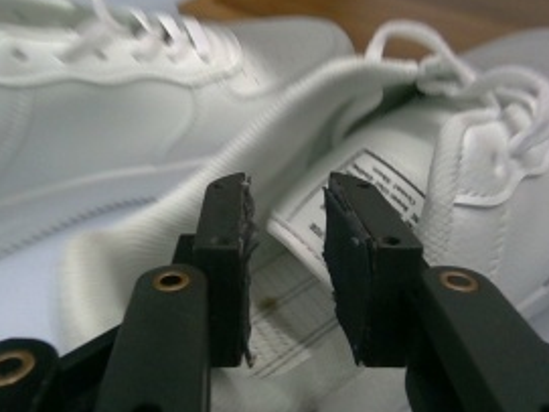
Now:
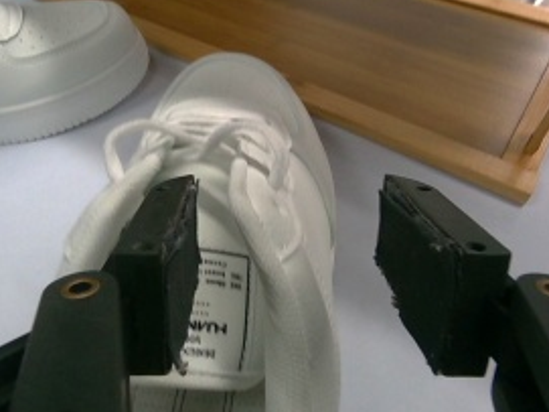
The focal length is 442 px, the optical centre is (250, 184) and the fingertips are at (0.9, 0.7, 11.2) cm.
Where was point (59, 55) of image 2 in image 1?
[286, 91]
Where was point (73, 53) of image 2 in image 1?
[301, 88]
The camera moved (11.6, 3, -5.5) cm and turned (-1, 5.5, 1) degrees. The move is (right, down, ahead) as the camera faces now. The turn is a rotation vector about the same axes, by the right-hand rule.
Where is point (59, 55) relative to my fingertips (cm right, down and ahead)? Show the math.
Same point in image 1: (286, 91)
Lens distortion: small
Without the rotation = (286, 91) rotated by (1, -5.5, -1) degrees = (242, 83)
Parallax in x = 242 - 59 = 183 px
Pixels from centre = 242 - 250 = -8 px
Depth = (focal length * move right - pixels from centre * move ahead) / parallax = (442 * 11.6 - (-8) * (-5.5)) / 183 = (5127.2 - 44) / 183 = 5083.2 / 183 = 27.8 cm
Right of the camera = (x - centre x) * depth / focal length = (59 - 250) * 27.8 / 442 = -12.0 cm
Down from the camera = (y - centre y) * depth / focal length = (55 - 184) * 27.8 / 442 = -8.1 cm
From the fingertips = (right, down, depth) - fingertips = (-12.0, -8.1, 27.8) - (0.9, 0.7, 11.2) = (-12.9, -8.8, 16.6) cm
Would closing now pinch that exact spot? no
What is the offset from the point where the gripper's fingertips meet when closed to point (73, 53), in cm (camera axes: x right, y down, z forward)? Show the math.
Same point in image 1: (301, 88)
Lens distortion: small
Without the rotation = (301, 88) rotated by (1, -5.5, -1) degrees = (257, 80)
Parallax in x = 257 - 73 = 184 px
Pixels from centre = 257 - 250 = 7 px
Depth = (focal length * move right - pixels from centre * move ahead) / parallax = (442 * 11.6 - 7 * (-5.5)) / 184 = (5127.2 - (-38.5)) / 184 = 5165.7 / 184 = 28.1 cm
Right of the camera = (x - centre x) * depth / focal length = (73 - 250) * 28.1 / 442 = -11.3 cm
Down from the camera = (y - centre y) * depth / focal length = (53 - 184) * 28.1 / 442 = -8.3 cm
From the fingertips = (right, down, depth) - fingertips = (-11.3, -8.3, 28.1) - (0.9, 0.7, 11.2) = (-12.2, -9.0, 16.9) cm
Would closing now pinch that exact spot? no
